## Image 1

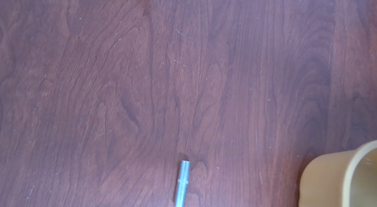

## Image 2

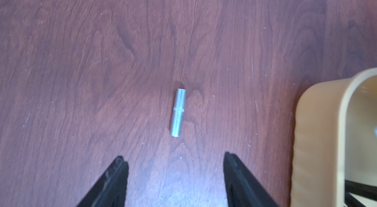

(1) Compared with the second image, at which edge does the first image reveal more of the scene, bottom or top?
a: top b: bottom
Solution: a
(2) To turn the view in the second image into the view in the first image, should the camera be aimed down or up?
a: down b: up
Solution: b
